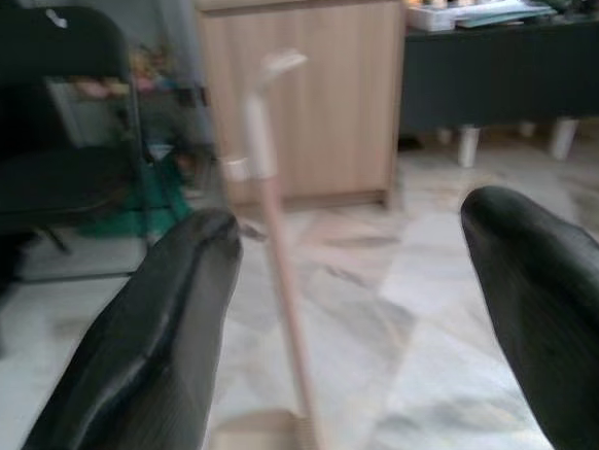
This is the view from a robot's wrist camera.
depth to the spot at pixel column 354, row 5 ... 1082 mm
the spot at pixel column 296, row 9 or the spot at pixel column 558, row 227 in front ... the spot at pixel column 558, row 227
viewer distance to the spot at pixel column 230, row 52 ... 1119 mm
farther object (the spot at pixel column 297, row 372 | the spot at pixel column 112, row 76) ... the spot at pixel column 112, row 76
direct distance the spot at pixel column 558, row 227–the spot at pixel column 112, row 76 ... 1060 mm
